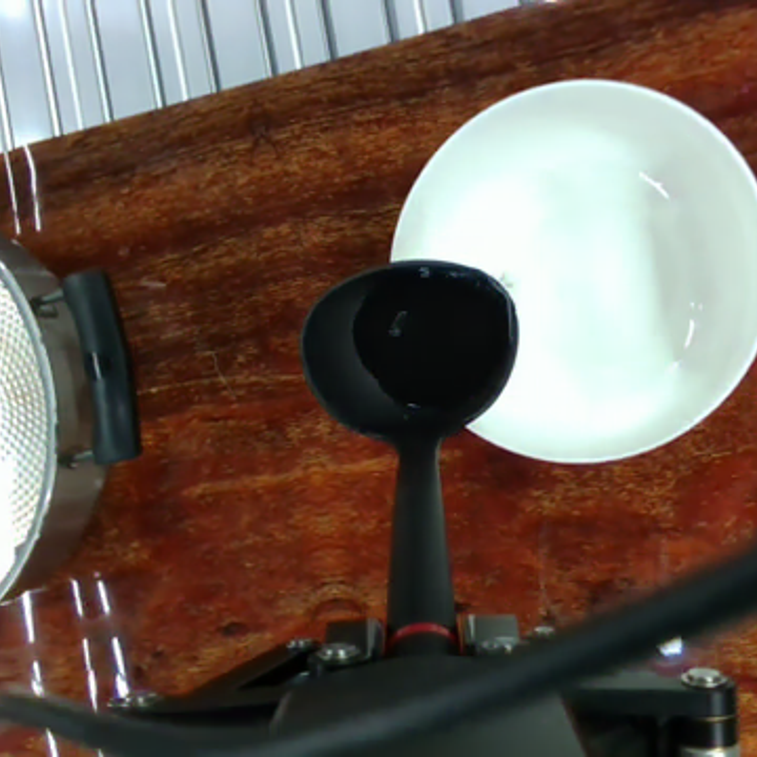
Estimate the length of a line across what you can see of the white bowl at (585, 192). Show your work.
Actual size: about 17.9 cm
Edge pixels: (517, 96), (674, 436)
Size in pixels = sqrt((674 - 517)^2 + (436 - 96)^2) = 374 px
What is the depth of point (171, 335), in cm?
62.0
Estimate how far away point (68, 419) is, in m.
0.540
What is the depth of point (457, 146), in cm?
47.0
